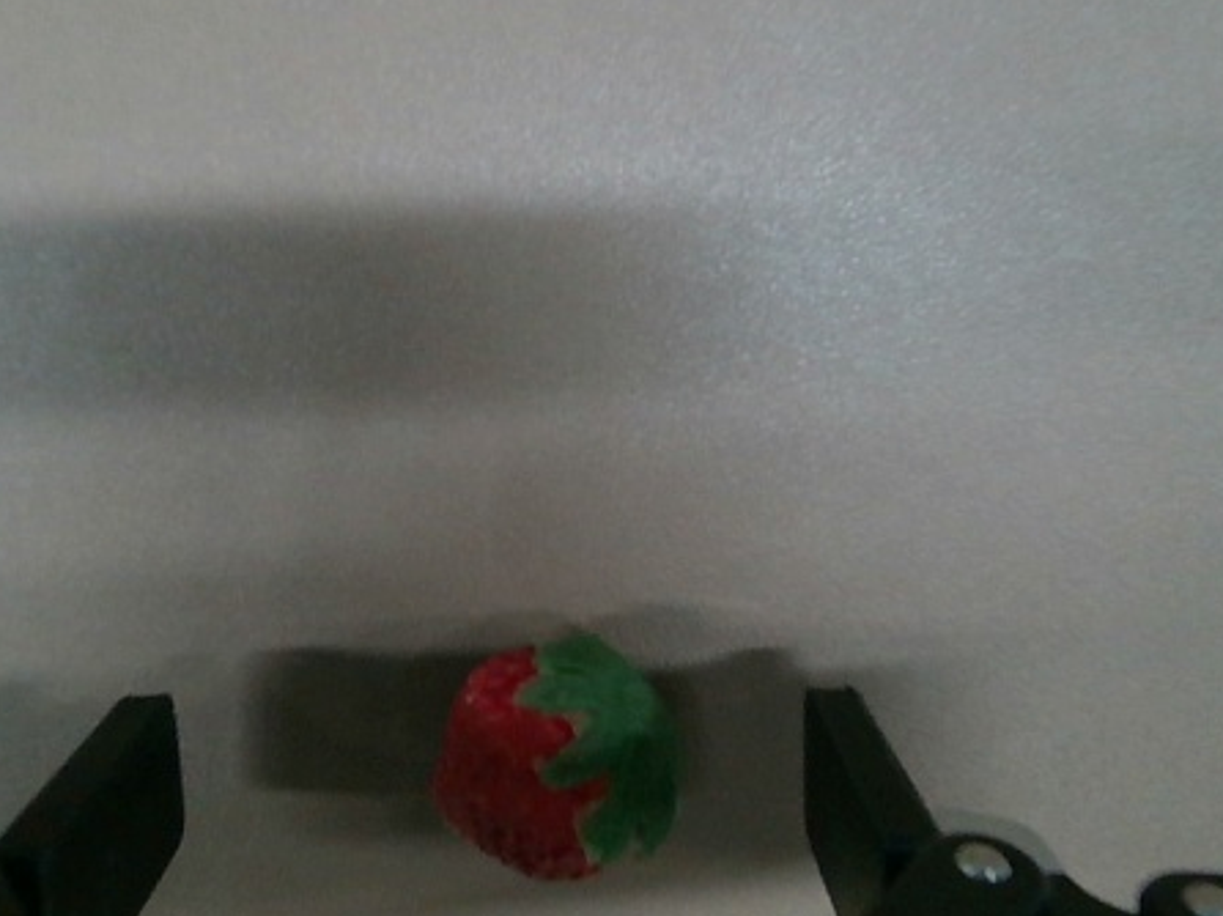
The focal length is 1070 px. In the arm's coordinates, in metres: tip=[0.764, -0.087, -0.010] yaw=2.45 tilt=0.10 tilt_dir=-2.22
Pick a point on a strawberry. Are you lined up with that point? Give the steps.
Strawberry: pixel (560, 755)
Going straight down, the gripper lands at: (493, 708)
Gap right in the picture ≈ 0.011 m
Gap up in the picture ≈ 0.003 m
Picture right, in the arm's axes = (cos(yaw), sin(yaw)) = (cos(2.45), sin(2.45)) = (-0.770, 0.638)
Picture up, in the arm's axes = (-sin(yaw), cos(yaw)) = (-0.638, -0.770)
Move = gap right × picture right + gap up × picture up = 0.011 × (-0.770, 0.638) + 0.003 × (-0.638, -0.770) = (-0.010, 0.005) m
New position = tip + move = (0.764, -0.087) + (-0.010, 0.005) = (0.754, -0.082) m
Distance to move = √((-0.010)² + 0.005²) = 0.011 m
Lined up (within 0.02 m)? 0.011 < 0.02, so yes
